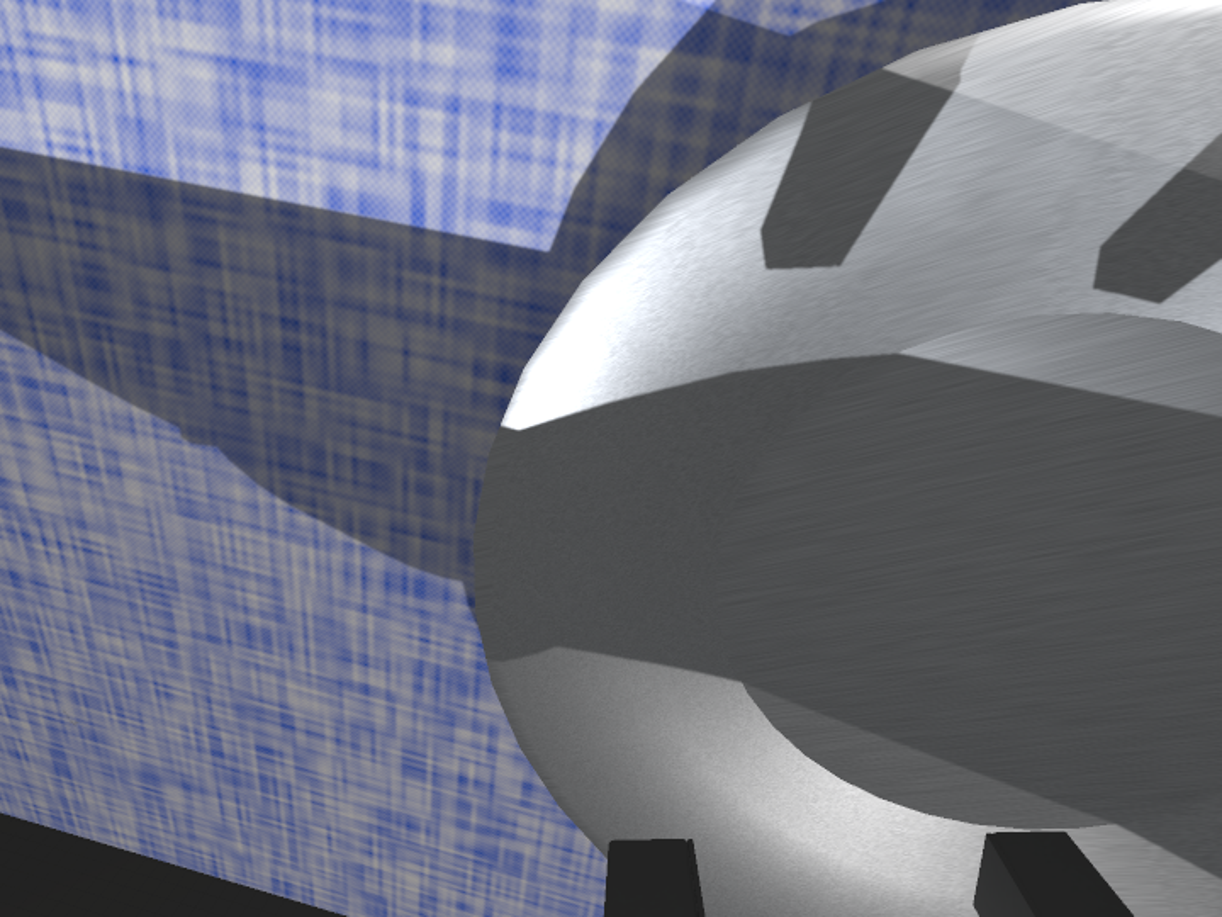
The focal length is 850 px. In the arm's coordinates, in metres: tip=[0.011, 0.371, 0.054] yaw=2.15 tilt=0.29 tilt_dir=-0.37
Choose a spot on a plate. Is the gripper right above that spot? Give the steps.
Plate: pixel (893, 488)
Going straight down, the gripper lands at: (830, 565)
Gap right in the picture: about 0.009 m
Gap up in the picture: about 0.018 m
Picture right, in the arm's axes = (cos(yaw), sin(yaw)) = (cos(2.15), sin(2.15)) = (-0.547, 0.837)
Picture up, in the arm's axes = (-sin(yaw), cos(yaw)) = (-0.837, -0.547)
Move = gap right * picture right + gap up * picture up = 0.009 * (-0.547, 0.837) + 0.018 * (-0.837, -0.547) = (-0.020, -0.002) m
Goal = tip + move = (0.011, 0.371) + (-0.020, -0.002) = (-0.009, 0.369) m
Distance to move = sqrt((-0.020)^2 + (-0.002)^2) = 0.02010 m
Lined up (within 0.02 m)? 0.02010 >= 0.02, so no
